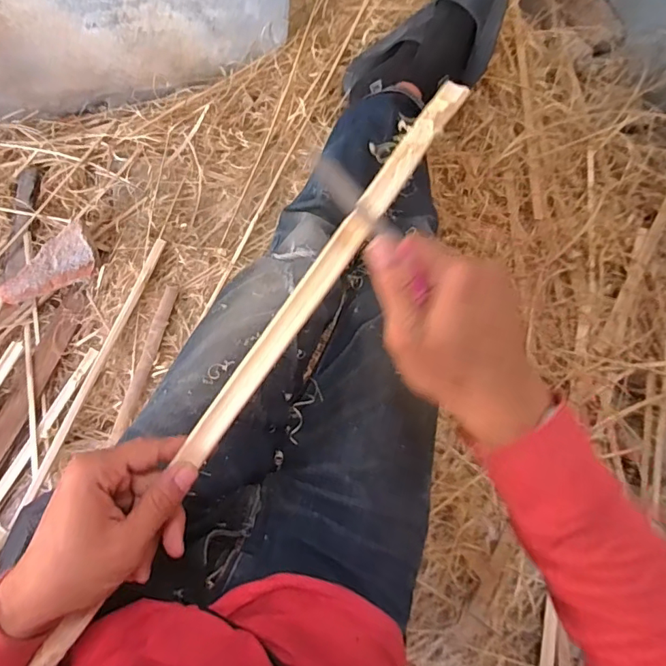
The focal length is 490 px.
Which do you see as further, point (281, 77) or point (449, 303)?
point (281, 77)

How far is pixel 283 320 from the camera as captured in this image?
334 millimetres

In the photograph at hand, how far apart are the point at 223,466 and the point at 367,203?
0.30 m

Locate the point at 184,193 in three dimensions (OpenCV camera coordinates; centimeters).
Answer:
(-28.3, -26.4, 86.4)

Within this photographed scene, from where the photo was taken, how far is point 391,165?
342 millimetres

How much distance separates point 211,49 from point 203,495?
0.78 meters

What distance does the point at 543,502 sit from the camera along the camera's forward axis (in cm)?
33.6

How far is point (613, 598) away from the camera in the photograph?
33.6cm

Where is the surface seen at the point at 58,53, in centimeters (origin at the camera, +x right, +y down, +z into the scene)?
(-48.7, -49.6, 75.5)

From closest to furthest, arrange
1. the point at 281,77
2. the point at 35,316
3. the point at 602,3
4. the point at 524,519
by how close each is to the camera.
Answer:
the point at 524,519, the point at 35,316, the point at 281,77, the point at 602,3

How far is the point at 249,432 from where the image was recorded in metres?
0.52

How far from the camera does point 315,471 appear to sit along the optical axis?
20.83 inches

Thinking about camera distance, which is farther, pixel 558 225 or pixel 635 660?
pixel 558 225

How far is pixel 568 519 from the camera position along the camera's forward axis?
1.078ft

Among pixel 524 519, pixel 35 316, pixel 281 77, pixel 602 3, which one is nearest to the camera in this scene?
pixel 524 519

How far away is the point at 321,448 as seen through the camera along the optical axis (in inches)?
21.64

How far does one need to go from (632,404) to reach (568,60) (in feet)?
2.12

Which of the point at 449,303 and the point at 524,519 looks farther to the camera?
the point at 524,519

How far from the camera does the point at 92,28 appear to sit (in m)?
0.72

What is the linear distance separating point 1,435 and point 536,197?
99.8cm

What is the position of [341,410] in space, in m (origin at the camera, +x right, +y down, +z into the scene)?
(0.003, 0.086, 0.576)

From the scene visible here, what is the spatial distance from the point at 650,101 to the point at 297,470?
3.227 feet

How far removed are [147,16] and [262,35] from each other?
0.669 feet
